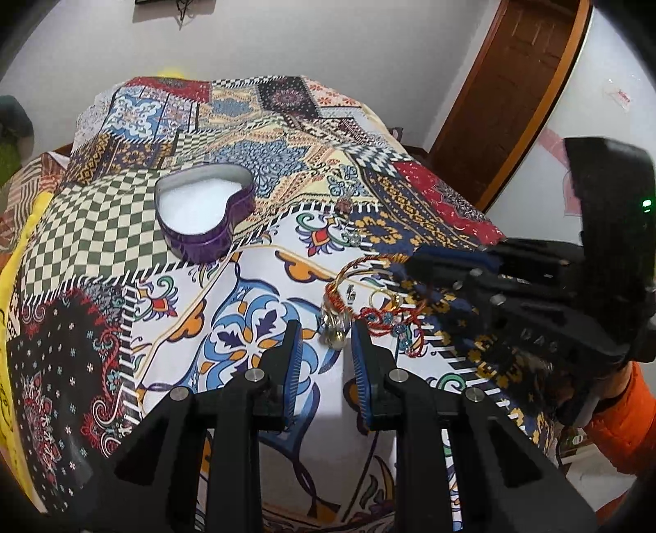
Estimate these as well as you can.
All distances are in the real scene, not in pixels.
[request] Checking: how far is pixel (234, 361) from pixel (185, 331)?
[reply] 5.5 centimetres.
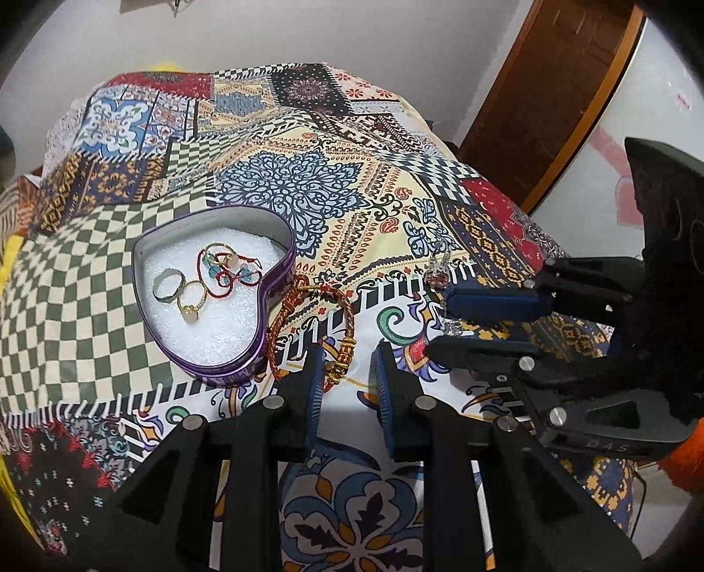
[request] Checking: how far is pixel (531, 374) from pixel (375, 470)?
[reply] 7.1 centimetres.
